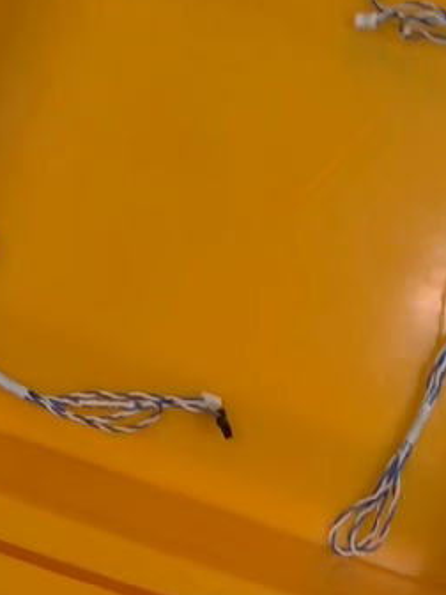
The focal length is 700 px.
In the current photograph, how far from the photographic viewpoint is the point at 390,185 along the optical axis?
0.314 metres

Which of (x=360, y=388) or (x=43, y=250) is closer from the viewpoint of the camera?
(x=43, y=250)

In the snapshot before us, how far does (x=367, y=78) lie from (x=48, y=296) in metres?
0.163

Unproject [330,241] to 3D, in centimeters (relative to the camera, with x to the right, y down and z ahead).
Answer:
(4.5, -2.3, 31.0)

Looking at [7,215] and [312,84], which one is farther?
[312,84]

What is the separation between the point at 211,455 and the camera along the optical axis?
30.3cm

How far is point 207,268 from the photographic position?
0.301 meters

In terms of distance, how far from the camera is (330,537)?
1.022ft

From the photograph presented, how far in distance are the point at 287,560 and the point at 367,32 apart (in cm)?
22.2

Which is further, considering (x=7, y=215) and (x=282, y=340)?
(x=282, y=340)

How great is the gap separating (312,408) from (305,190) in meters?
0.094

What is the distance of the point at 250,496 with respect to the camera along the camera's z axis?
0.306 m

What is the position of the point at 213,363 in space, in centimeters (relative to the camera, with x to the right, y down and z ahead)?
(-0.4, 2.9, 30.2)

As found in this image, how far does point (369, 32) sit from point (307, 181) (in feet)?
0.220

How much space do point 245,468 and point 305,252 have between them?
97 mm

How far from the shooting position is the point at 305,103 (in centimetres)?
30.8

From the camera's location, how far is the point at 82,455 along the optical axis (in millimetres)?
293

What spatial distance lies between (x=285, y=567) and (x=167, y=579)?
58 millimetres

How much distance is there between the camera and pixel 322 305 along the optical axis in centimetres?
31.0

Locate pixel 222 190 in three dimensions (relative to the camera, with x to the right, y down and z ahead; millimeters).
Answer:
(-1, -45, 302)

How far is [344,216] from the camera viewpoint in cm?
31.1
